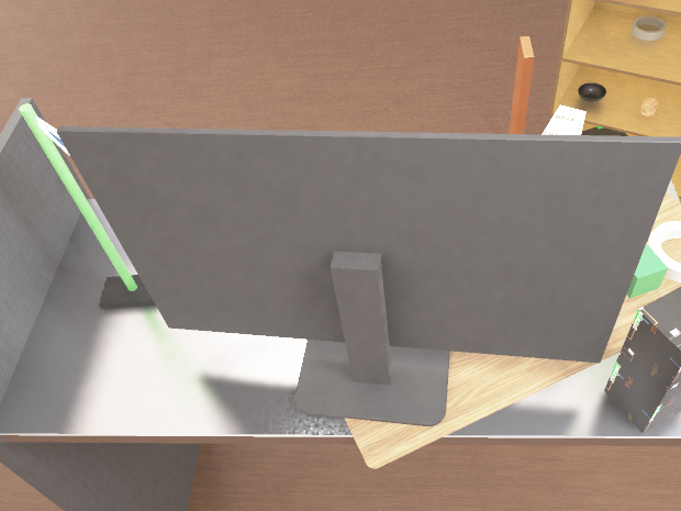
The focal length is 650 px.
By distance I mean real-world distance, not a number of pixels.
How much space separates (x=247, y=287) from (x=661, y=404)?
54.4 cm

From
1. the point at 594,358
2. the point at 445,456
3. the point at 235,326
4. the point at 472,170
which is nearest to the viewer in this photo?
the point at 472,170

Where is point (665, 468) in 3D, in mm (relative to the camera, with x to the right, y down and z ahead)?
(860, 565, 1715)

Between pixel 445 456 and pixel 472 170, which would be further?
pixel 445 456

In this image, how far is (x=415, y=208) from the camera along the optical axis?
0.68m

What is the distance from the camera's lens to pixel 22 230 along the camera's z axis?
1078 mm

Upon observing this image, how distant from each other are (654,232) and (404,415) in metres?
0.51

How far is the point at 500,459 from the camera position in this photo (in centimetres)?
177.9

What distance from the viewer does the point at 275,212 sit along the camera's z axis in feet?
2.38

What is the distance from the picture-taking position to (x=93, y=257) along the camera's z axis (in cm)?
118.5

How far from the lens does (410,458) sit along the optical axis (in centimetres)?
180.9

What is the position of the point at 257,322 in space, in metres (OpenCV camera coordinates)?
(-0.118, 0.095, 0.916)

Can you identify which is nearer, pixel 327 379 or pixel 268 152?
pixel 268 152

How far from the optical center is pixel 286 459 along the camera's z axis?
6.059 feet

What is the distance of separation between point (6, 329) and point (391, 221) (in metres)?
0.69

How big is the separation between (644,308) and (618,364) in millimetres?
121

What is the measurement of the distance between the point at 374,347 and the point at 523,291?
215 mm

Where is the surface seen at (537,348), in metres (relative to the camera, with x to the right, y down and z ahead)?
(0.260, 0.123, 0.853)

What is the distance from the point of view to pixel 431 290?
0.79 m

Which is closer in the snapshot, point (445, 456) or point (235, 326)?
point (235, 326)

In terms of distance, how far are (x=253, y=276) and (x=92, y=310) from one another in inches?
16.65

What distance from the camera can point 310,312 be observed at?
874 mm

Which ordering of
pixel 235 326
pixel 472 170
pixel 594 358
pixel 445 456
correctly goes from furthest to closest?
pixel 445 456 > pixel 235 326 > pixel 594 358 > pixel 472 170
